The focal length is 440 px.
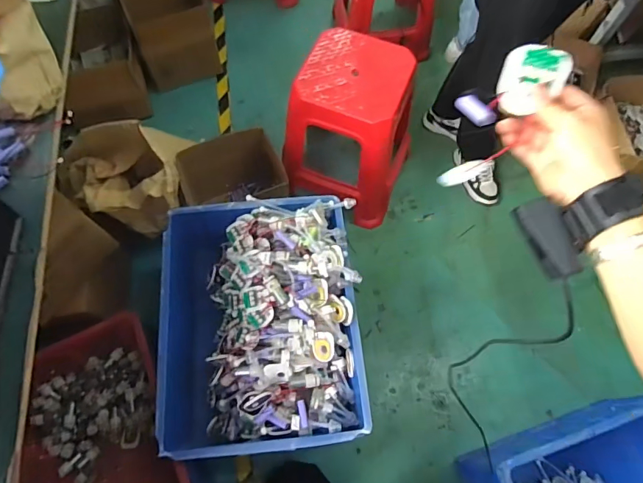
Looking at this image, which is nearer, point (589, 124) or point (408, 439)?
point (589, 124)

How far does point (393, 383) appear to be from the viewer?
4.434ft

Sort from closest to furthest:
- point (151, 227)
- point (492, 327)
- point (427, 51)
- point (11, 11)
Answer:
point (11, 11), point (151, 227), point (492, 327), point (427, 51)

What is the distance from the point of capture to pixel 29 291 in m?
0.645

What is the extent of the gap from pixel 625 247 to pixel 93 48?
1996 mm

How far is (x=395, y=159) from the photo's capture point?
1.409m

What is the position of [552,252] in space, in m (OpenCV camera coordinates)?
(0.195, 0.009, 0.367)

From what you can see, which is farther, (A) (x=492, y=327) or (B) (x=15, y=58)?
(A) (x=492, y=327)

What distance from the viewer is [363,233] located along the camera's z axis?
4.986 feet

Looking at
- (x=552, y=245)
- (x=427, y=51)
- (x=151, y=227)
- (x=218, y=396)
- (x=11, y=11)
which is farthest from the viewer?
(x=427, y=51)

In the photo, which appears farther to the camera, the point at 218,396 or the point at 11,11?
the point at 218,396

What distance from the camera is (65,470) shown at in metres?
1.136

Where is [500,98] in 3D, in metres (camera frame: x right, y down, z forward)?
(0.174, -0.139, 0.422)

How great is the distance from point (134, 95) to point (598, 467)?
1.973 meters

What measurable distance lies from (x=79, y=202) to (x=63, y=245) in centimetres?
27.5

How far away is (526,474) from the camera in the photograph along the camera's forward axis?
124.9 centimetres

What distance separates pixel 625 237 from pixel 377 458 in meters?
1.142

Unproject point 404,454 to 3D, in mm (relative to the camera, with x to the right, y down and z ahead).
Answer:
(244, 627, 1282)

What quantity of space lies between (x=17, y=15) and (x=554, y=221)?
0.860 meters

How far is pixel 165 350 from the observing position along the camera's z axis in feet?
2.970

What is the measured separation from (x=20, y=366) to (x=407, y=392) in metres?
1.049

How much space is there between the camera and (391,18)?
6.886ft

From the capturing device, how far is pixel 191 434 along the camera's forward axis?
1.078 m
